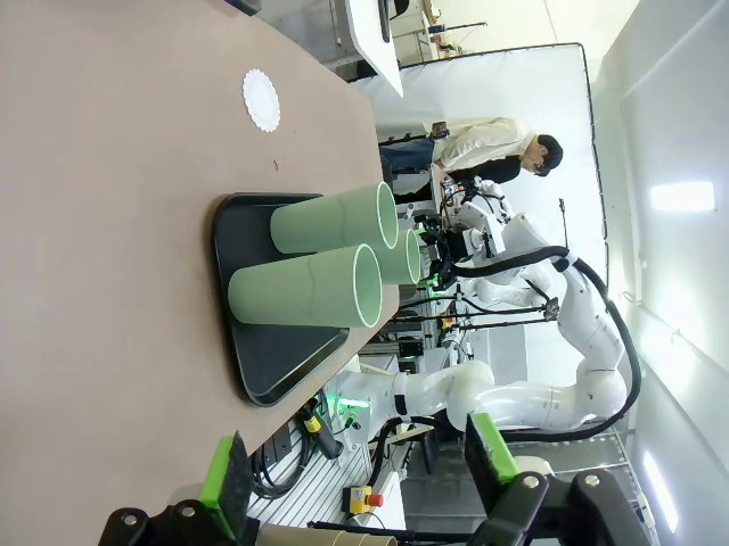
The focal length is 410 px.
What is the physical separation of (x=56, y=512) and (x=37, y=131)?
10.83 inches

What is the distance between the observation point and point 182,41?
376 mm

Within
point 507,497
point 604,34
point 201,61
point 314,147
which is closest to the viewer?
point 507,497

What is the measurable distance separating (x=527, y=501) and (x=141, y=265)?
346 mm

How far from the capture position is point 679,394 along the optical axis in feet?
9.747

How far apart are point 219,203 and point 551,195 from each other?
12.772 ft

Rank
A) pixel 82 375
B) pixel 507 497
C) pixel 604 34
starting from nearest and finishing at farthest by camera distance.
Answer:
pixel 507 497
pixel 82 375
pixel 604 34

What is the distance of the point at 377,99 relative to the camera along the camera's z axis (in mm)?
3639

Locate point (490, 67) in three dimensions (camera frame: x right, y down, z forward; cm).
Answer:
(125.0, -202.3, 339.7)

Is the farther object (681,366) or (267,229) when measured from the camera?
(681,366)

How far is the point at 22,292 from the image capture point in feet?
0.698

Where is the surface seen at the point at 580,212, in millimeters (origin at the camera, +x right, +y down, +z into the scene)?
(2239, -707, 3709)

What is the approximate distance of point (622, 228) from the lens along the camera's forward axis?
158.59 inches

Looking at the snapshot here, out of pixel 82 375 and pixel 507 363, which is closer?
pixel 82 375

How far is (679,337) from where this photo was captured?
3.050 meters

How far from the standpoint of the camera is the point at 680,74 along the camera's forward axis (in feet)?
8.267

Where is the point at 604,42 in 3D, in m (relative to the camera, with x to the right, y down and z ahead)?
(2.764, -2.689, 3.487)

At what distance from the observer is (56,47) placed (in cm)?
22.1

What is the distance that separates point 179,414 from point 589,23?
16.769 ft

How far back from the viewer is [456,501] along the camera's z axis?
2968 mm

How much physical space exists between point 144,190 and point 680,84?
416.4 cm

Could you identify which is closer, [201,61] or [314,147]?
[201,61]

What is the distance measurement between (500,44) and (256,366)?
4.582m
